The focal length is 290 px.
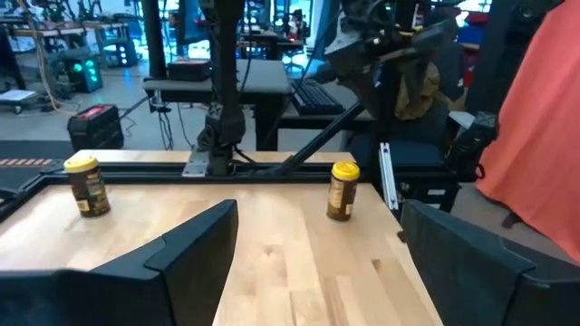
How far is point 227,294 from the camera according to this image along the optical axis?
1.333 feet

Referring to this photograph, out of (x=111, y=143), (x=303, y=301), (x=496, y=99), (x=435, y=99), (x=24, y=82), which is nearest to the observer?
(x=303, y=301)

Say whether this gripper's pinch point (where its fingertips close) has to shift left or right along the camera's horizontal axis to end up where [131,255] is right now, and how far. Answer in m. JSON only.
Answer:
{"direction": "left", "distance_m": 0.046}

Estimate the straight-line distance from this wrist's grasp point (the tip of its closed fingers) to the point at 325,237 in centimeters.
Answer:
43.5

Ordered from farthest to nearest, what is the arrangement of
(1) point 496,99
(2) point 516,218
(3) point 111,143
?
1. (3) point 111,143
2. (2) point 516,218
3. (1) point 496,99

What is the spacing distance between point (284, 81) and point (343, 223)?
1.973ft

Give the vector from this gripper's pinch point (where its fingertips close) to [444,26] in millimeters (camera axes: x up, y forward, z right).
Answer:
(171, 206, 155)

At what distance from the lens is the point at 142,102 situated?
382.1 cm

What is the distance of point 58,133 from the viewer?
3002 mm

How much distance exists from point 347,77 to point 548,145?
2.099m

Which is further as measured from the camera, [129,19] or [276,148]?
[129,19]

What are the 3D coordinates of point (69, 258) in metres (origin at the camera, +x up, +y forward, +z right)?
(-0.142, 0.445, -0.342)

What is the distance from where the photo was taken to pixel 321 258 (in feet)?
1.576

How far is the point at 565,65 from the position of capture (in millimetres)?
1721

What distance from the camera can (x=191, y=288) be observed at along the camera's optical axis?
0.069m

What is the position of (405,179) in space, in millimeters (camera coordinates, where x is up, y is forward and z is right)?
(-34, 727, 281)

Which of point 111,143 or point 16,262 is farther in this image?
point 111,143

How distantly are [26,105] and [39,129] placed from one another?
36.09 inches

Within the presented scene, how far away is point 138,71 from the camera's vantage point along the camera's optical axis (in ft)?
16.570

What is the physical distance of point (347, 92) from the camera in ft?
3.823

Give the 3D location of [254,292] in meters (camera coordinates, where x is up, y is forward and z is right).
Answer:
(-0.179, 0.412, -0.054)

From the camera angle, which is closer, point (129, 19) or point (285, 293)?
point (285, 293)

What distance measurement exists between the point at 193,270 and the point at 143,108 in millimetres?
4183

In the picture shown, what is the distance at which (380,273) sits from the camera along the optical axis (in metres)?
0.459

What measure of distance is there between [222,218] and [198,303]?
0.078 ft

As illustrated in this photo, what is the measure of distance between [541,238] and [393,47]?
2.223 metres

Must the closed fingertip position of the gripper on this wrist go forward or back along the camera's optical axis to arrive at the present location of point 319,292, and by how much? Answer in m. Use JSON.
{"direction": "forward", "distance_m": 0.311}
